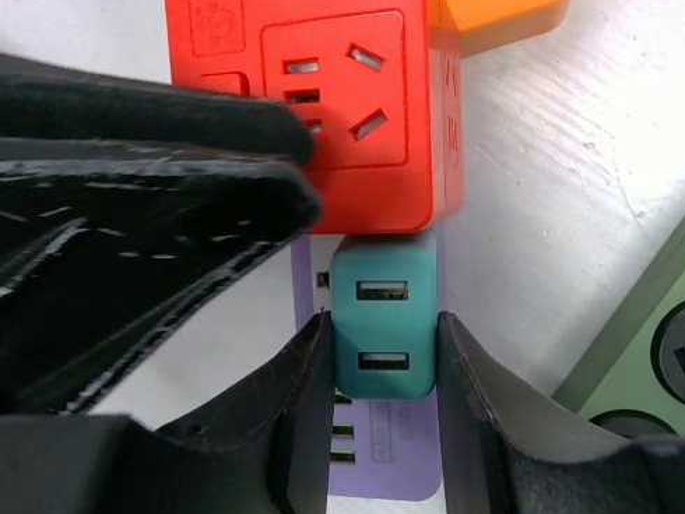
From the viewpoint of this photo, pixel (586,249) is 18.9 cm away.
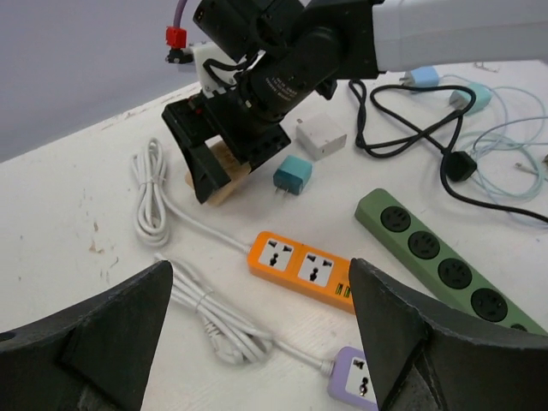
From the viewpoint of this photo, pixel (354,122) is 53.6 cm away.
